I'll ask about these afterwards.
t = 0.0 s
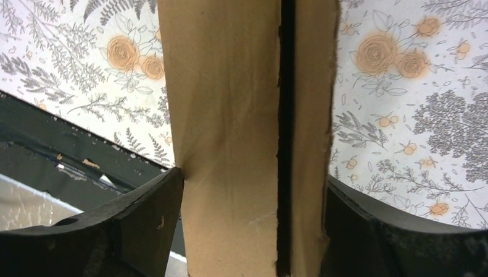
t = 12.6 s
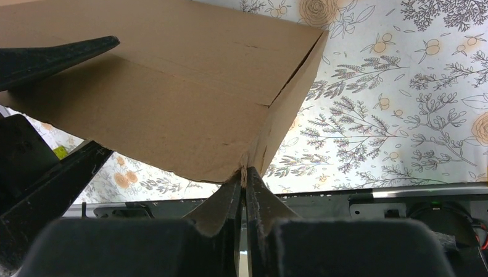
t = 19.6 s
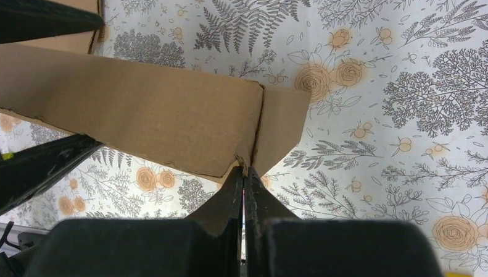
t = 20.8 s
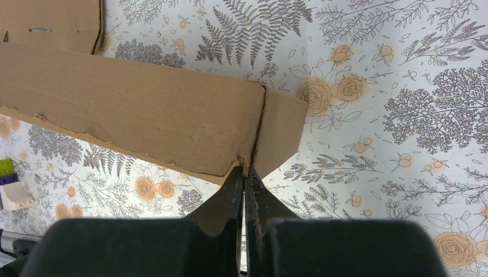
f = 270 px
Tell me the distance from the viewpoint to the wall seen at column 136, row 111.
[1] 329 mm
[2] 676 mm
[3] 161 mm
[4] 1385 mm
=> [3]
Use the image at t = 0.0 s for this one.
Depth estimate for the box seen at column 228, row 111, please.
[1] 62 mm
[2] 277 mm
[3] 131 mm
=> [3]
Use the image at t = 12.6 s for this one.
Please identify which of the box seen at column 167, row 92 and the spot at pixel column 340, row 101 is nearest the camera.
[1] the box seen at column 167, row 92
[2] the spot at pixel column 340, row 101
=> [1]
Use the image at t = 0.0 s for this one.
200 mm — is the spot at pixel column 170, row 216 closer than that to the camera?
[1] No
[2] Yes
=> [2]
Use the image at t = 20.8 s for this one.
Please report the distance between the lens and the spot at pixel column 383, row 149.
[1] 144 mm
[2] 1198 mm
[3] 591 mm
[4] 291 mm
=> [4]
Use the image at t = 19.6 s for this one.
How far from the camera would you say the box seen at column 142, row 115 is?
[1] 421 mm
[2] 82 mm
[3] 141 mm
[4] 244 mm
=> [3]
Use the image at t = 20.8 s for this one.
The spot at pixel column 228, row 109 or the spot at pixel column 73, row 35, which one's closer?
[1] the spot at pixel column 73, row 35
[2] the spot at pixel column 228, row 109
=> [2]
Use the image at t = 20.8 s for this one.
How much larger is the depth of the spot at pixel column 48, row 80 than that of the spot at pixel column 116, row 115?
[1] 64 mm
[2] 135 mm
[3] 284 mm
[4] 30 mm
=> [4]
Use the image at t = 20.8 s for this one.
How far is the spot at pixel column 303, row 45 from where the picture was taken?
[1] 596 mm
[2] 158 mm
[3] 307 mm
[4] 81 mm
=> [3]
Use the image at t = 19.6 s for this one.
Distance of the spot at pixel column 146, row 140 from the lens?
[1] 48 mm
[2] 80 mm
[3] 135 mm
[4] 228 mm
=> [3]
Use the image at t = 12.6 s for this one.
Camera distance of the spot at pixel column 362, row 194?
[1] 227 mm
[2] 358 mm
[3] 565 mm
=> [2]
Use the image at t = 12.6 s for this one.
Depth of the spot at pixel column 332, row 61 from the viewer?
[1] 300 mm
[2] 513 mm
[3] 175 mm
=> [1]
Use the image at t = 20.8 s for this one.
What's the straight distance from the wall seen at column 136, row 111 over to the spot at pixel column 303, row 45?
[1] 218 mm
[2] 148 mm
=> [1]
